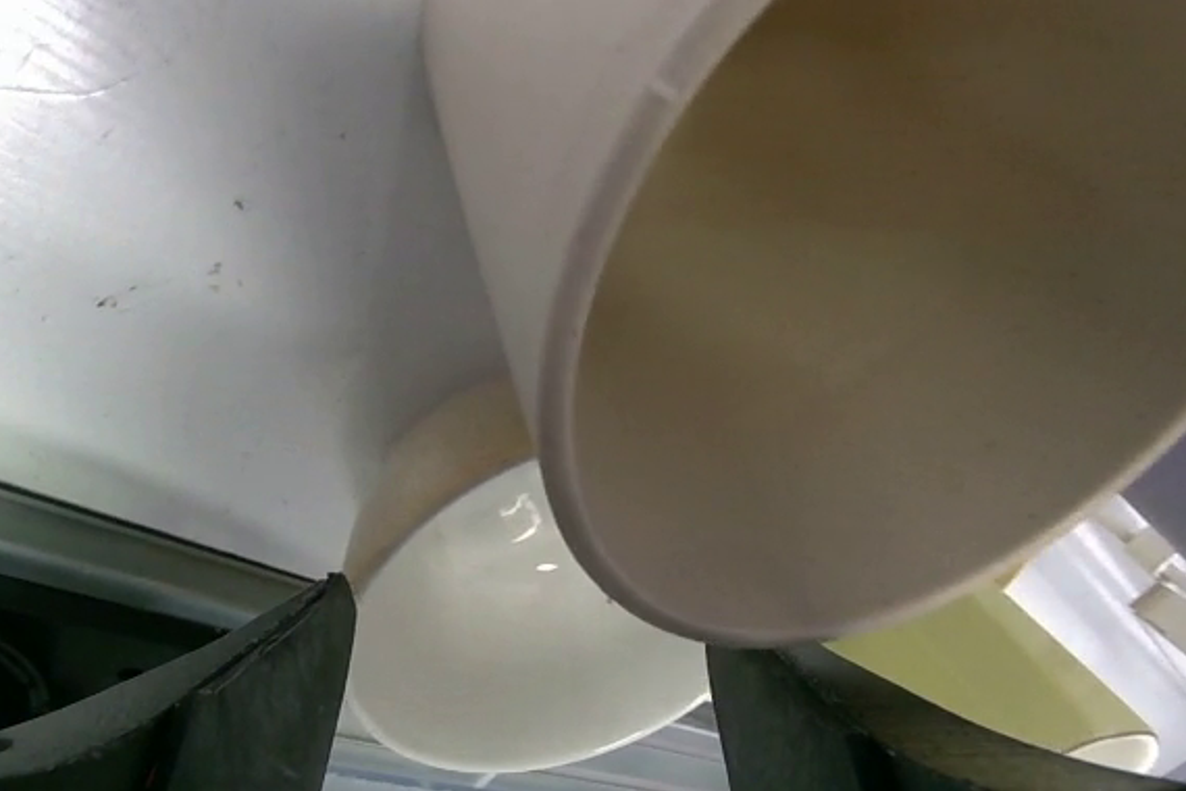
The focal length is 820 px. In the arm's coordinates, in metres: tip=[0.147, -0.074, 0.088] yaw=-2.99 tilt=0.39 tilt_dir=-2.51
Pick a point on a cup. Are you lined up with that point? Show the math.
Cup: pixel (856, 277)
Where the gripper would land: (427, 371)
Offset right in the picture ≈ 0.054 m
Offset up in the picture ≈ 0.054 m
Picture right, in the arm's axes = (cos(yaw), sin(yaw)) = (cos(-2.99), sin(-2.99)) = (-0.989, -0.151)
Picture up, in the arm's axes = (-sin(yaw), cos(yaw)) = (0.151, -0.989)
Move = offset right * picture right + offset up * picture up = 0.054 * (-0.989, -0.151) + 0.054 * (0.151, -0.989) = (-0.045, -0.062) m
New position = tip + move = (0.147, -0.074) + (-0.045, -0.062) = (0.102, -0.136) m
Distance to move = sqrt((-0.045)^2 + (-0.062)^2) = 0.077 m
Lined up (within 0.02 m)? 0.077 >= 0.02, so no
